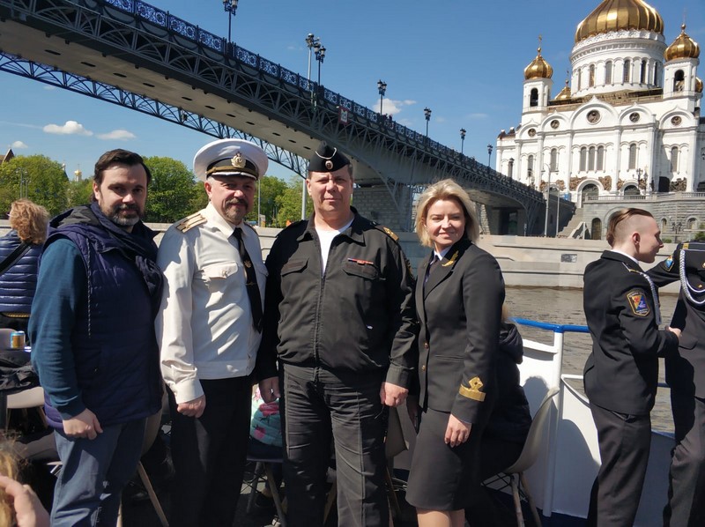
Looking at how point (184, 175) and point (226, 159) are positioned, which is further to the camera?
point (184, 175)

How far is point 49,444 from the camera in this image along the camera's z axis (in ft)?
9.55

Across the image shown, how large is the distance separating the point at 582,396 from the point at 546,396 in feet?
0.86

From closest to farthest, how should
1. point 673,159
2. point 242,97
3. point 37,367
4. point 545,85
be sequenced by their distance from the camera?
point 37,367
point 242,97
point 673,159
point 545,85

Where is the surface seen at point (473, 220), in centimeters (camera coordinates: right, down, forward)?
(62, -22, 242)

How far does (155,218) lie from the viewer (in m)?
67.8

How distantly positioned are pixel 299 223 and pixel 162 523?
1.89 m

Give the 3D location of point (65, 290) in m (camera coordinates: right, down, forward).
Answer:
(-1.20, 0.11, 1.99)

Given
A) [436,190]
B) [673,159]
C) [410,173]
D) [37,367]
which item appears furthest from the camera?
[673,159]

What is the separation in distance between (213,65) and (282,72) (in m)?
4.06

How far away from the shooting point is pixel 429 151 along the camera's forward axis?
3450cm

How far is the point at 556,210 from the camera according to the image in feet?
201

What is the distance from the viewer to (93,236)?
2113 mm

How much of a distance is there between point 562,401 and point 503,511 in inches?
31.8

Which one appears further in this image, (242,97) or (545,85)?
(545,85)

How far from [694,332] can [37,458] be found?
3.79m

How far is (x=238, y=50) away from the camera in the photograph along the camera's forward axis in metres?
24.4

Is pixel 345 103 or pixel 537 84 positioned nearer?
pixel 345 103

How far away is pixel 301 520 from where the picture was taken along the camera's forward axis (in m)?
2.38

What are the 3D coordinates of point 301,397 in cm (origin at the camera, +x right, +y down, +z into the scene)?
(-26, 68, 242)

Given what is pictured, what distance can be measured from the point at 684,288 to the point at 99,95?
2974 cm

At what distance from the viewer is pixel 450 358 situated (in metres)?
2.22

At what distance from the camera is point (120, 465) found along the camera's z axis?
2217 millimetres
